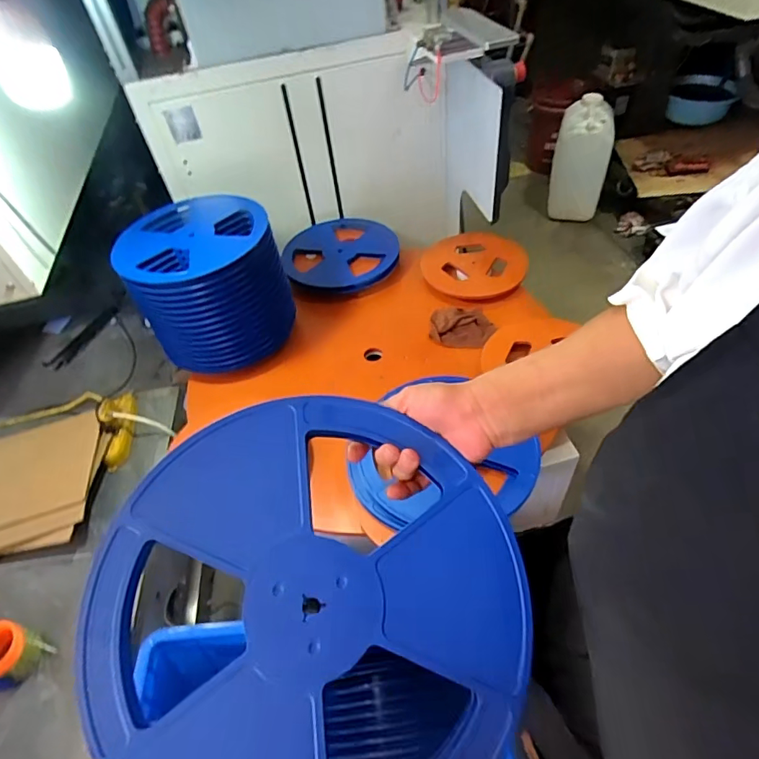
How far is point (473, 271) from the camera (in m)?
1.28
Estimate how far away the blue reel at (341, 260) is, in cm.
136.9
